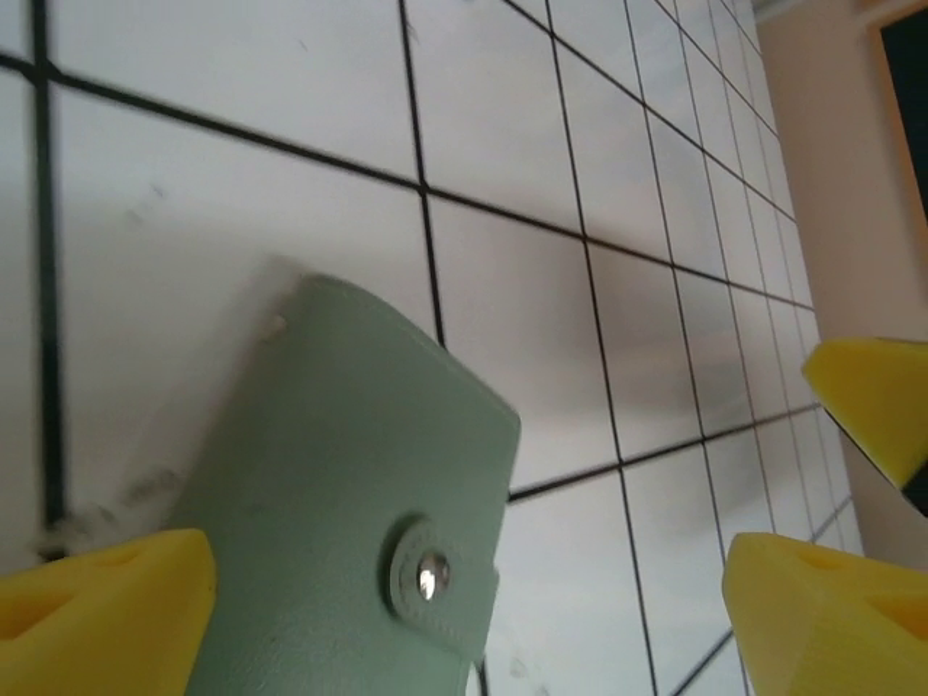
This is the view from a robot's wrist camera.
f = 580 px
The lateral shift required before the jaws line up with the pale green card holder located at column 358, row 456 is 0.9 inches left.
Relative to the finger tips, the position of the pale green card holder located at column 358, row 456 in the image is higher.
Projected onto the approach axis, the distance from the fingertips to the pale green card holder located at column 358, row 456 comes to 1.2 inches.
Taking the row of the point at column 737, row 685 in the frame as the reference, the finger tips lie above it.
